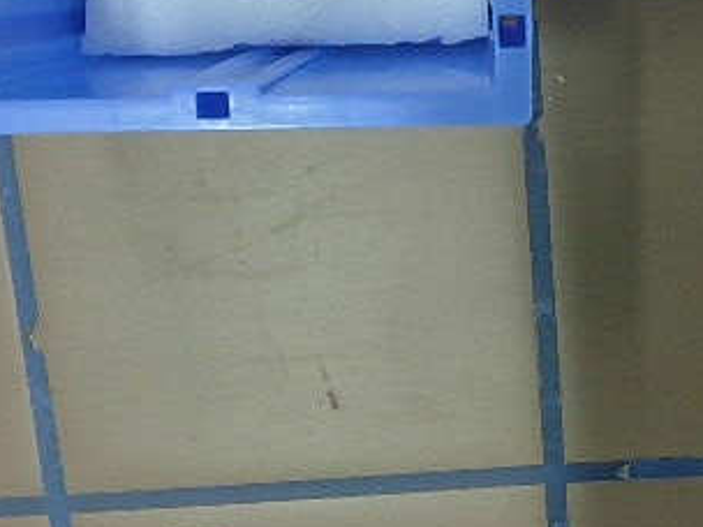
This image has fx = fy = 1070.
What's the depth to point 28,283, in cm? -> 52.0
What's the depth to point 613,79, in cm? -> 46.1
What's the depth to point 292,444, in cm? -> 52.7
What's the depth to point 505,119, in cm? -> 33.1
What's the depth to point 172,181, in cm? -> 49.9
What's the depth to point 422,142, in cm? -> 47.9
